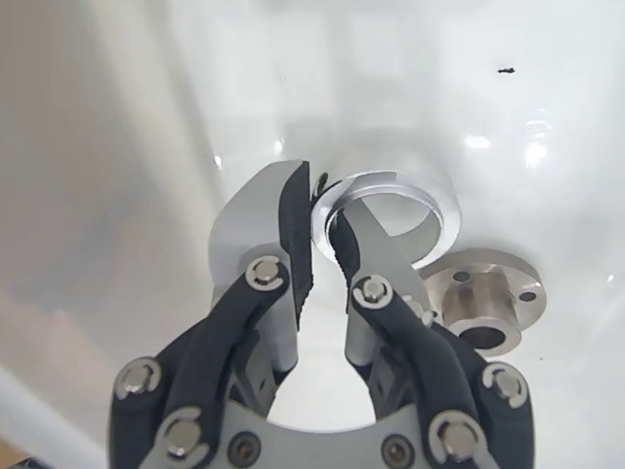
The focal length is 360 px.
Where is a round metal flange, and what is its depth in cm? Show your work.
Pixel: (487, 296)
Edges: (463, 251), (516, 344)
Size in the image = sqrt((516 - 463)**2 + (344 - 251)**2) = 107 px
Physical size ~ 4.4 cm
Distance = focal length * physical size / size in the image = 360 * 4.4 / 107 = 14.8 cm
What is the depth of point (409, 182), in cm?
12.1
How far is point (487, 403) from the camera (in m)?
0.070
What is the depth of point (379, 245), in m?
0.108
